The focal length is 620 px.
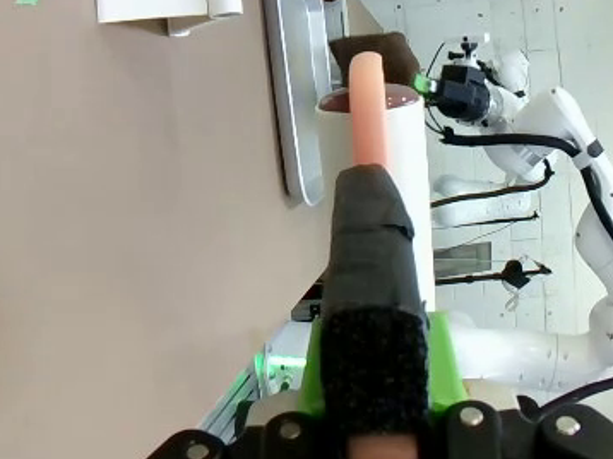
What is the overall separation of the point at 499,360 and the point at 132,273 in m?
0.744

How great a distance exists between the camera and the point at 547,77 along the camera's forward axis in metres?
3.759

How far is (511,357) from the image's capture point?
1.015m

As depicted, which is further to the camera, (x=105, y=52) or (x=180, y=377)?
(x=180, y=377)

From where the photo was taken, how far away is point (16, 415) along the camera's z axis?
324 millimetres

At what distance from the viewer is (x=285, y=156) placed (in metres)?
0.880

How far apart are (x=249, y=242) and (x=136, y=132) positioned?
0.272m

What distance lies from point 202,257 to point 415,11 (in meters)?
3.827

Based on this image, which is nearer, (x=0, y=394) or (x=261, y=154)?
(x=0, y=394)

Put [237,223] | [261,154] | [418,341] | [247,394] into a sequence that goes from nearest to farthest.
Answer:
[418,341]
[237,223]
[261,154]
[247,394]

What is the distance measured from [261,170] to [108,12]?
382 millimetres

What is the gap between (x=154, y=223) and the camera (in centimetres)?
51.1

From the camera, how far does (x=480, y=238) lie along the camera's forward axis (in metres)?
3.258

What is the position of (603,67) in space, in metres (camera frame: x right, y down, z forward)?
(1.920, -1.044, 3.596)

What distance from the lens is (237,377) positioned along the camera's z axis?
26.06 inches

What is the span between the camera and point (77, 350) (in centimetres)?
39.3

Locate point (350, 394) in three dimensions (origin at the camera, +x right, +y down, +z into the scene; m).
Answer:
(0.007, 0.029, 0.106)
